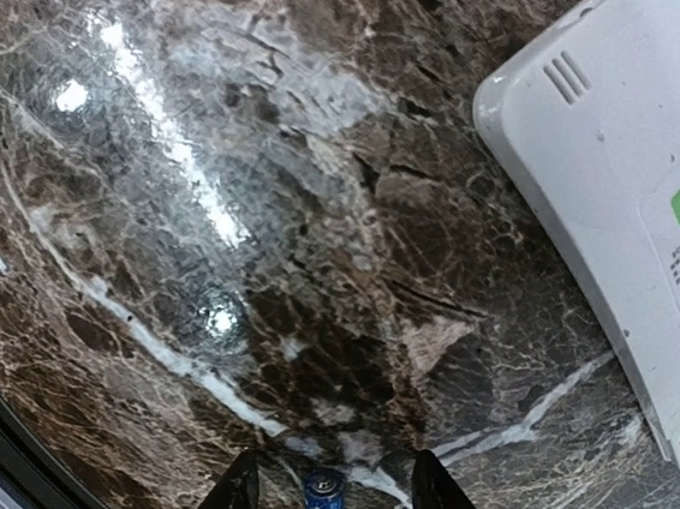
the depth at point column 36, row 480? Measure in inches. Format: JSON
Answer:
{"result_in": 4.3}
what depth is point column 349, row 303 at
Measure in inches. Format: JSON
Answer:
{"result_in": 3.2}
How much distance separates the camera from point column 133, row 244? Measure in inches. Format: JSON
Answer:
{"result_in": 3.1}
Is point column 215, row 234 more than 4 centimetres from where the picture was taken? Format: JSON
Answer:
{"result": true}
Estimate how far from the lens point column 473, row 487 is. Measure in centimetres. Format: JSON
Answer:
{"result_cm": 10.2}
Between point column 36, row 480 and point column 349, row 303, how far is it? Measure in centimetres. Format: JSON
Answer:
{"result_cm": 13.9}
